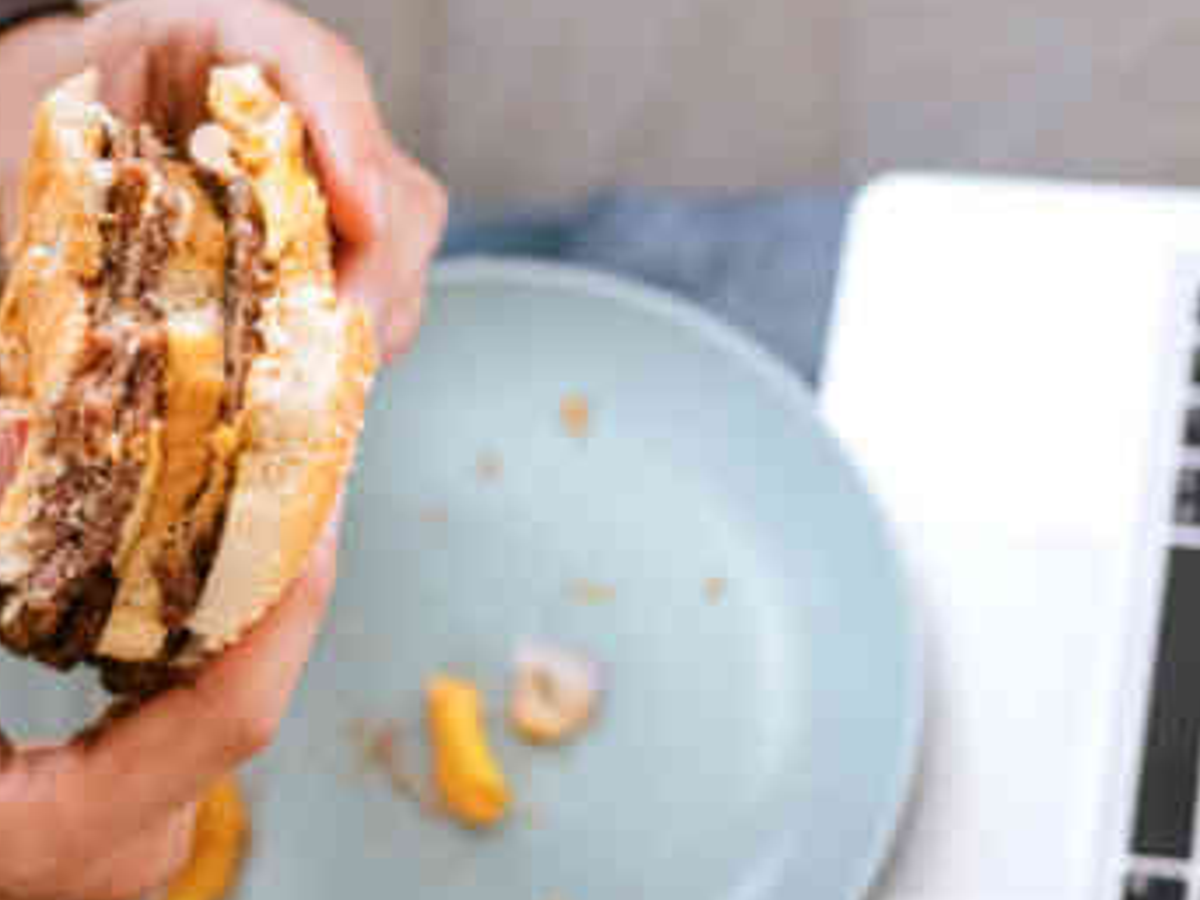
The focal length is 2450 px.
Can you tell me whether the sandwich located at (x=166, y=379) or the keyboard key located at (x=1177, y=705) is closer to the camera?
sandwich
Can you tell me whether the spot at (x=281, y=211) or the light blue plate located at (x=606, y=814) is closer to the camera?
spot at (x=281, y=211)
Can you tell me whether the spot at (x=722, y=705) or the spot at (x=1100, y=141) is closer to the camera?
spot at (x=722, y=705)
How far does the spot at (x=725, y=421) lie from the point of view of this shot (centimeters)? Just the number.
69.1
